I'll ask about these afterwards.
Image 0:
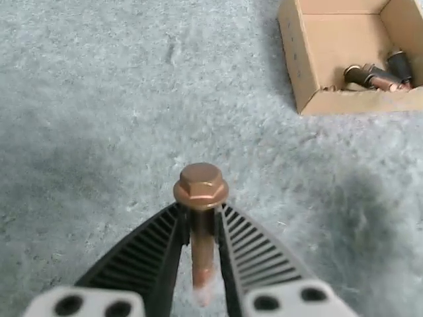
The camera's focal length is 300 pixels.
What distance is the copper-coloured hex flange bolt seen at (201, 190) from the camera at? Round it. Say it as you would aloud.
Twelve centimetres
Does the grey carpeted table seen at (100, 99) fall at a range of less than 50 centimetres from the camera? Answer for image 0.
Yes
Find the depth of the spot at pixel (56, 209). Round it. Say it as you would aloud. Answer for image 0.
Twenty-eight centimetres
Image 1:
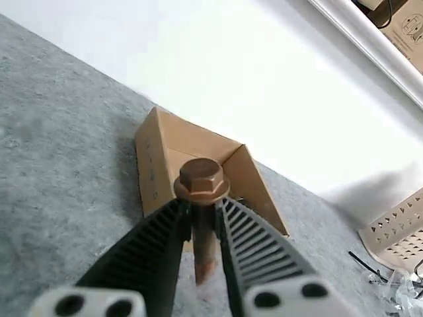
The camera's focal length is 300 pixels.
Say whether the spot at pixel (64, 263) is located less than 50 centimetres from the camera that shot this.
Yes
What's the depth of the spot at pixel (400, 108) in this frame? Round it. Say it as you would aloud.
Fifty-one centimetres
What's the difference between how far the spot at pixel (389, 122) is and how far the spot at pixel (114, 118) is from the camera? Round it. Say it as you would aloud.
Fifteen centimetres
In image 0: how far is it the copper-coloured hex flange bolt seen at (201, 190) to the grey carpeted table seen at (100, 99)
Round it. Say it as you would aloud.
Twenty-five centimetres
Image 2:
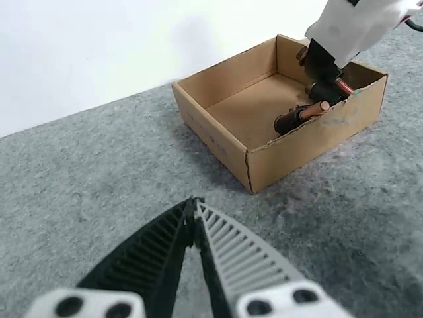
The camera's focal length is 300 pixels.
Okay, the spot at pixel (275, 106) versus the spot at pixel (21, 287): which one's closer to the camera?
The spot at pixel (21, 287)
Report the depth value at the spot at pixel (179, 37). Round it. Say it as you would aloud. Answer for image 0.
Thirty-six centimetres
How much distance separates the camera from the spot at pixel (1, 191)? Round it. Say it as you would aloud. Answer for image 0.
Twenty-eight centimetres
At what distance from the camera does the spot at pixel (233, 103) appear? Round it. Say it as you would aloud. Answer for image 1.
Forty-eight centimetres
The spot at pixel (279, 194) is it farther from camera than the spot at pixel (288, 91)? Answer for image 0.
No
